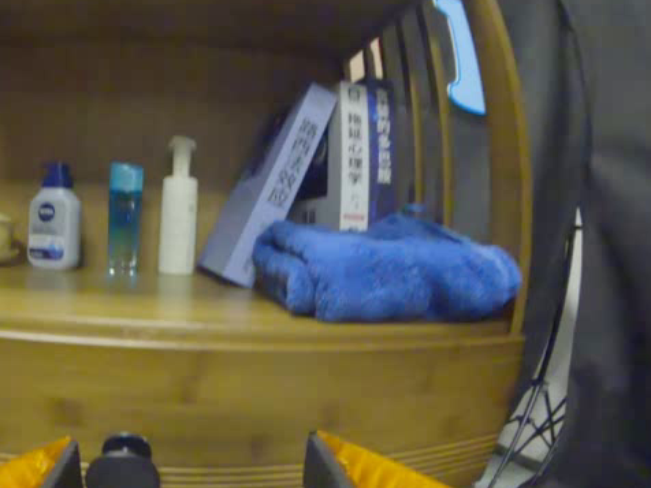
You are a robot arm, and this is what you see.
the drawer near 145,454 observed depth: 202 mm
extra camera distance the blue-capped bottle near 54,219 compared to the wooden cabinet near 145,379: 217 mm
point 324,49 z-depth: 603 mm
